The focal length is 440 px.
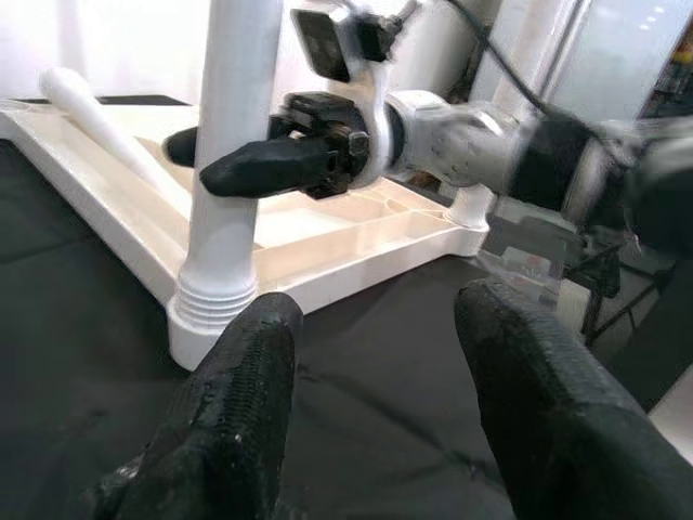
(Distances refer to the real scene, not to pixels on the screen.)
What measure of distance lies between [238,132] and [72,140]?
1.271 ft

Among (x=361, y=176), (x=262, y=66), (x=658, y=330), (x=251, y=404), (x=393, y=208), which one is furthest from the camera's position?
(x=658, y=330)

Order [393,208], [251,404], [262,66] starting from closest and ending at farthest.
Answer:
1. [251,404]
2. [262,66]
3. [393,208]

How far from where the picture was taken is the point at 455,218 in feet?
1.762

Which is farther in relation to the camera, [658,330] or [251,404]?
[658,330]

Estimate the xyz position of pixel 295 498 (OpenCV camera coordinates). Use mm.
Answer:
(-28, 129, 236)

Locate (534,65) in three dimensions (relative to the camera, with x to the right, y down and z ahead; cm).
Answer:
(20.0, -20.5, 47.5)

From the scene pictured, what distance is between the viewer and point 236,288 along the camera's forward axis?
0.948 ft

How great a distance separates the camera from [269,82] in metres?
0.244

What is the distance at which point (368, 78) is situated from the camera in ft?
0.903

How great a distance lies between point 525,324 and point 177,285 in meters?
0.261

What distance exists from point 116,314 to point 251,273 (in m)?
0.112

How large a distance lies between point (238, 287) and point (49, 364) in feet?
0.408

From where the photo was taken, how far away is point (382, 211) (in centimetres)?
55.5

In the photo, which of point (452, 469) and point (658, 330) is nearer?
point (452, 469)

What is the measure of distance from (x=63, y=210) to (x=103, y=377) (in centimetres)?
23.8

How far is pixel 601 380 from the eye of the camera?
0.206 ft

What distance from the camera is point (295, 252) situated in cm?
38.5

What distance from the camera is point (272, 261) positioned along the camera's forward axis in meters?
0.366

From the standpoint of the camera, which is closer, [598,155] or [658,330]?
[598,155]

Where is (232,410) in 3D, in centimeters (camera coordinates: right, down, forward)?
(-1.6, 2.1, 6.2)

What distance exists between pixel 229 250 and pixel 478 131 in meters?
0.185

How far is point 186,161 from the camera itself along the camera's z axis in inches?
11.08
